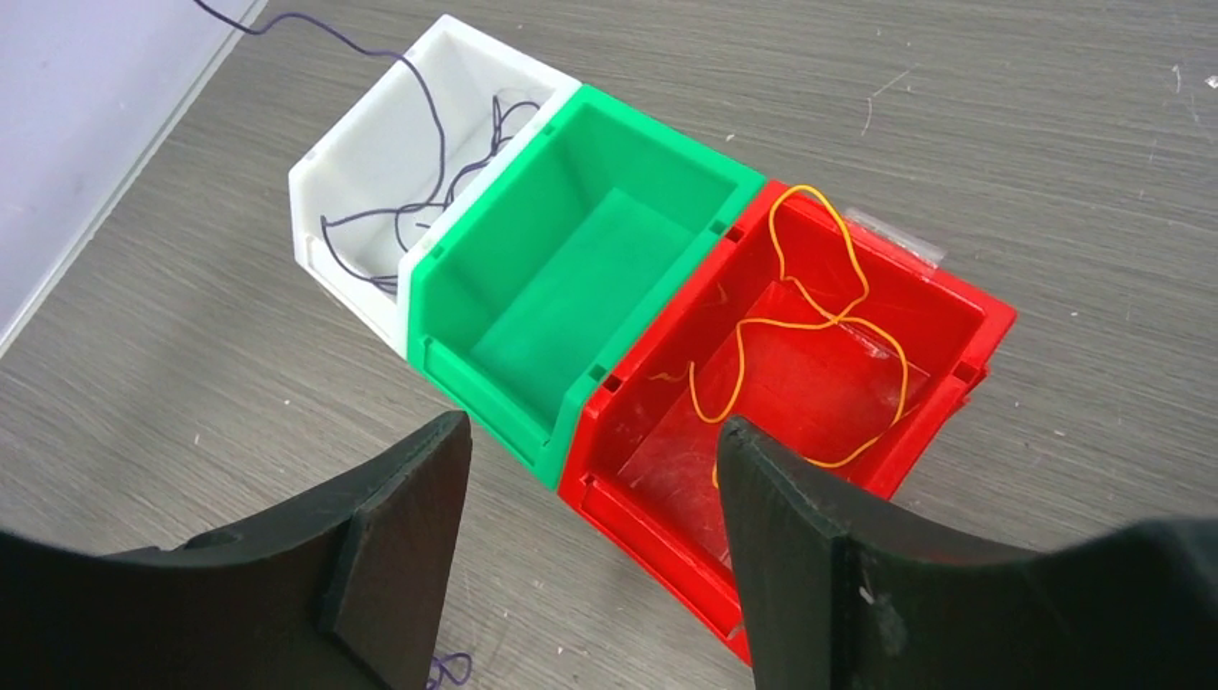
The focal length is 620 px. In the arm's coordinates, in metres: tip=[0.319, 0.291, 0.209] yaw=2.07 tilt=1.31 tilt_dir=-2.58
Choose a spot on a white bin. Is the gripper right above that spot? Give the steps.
White bin: pixel (369, 168)
Going straight down, the gripper lands at: (671, 526)
Offset right in the image: about -0.182 m
Offset up in the image: about 0.229 m
Image right, in the arm's axes = (cos(yaw), sin(yaw)) = (cos(2.07), sin(2.07)) = (-0.479, 0.878)
Image up, in the arm's axes = (-sin(yaw), cos(yaw)) = (-0.878, -0.479)
Move = offset right * image right + offset up * image up = -0.182 * (-0.479, 0.878) + 0.229 * (-0.878, -0.479) = (-0.114, -0.269) m
New position = tip + move = (0.319, 0.291) + (-0.114, -0.269) = (0.205, 0.022) m
Distance to move = sqrt((-0.114)^2 + (-0.269)^2) = 0.292 m
Lined up (within 0.02 m)? 0.292 >= 0.02, so no
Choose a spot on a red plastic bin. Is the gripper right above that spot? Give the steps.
Red plastic bin: pixel (822, 374)
Going straight down, the gripper lands at: (671, 526)
Offset right in the image: about 0.079 m
Offset up in the image: about 0.081 m
Image right, in the arm's axes = (cos(yaw), sin(yaw)) = (cos(2.07), sin(2.07)) = (-0.479, 0.878)
Image up, in the arm's axes = (-sin(yaw), cos(yaw)) = (-0.878, -0.479)
Move = offset right * image right + offset up * image up = 0.079 * (-0.479, 0.878) + 0.081 * (-0.878, -0.479) = (-0.109, 0.031) m
New position = tip + move = (0.319, 0.291) + (-0.109, 0.031) = (0.210, 0.322) m
Distance to move = sqrt((-0.109)^2 + 0.031^2) = 0.113 m
Lined up (within 0.02 m)? 0.113 >= 0.02, so no
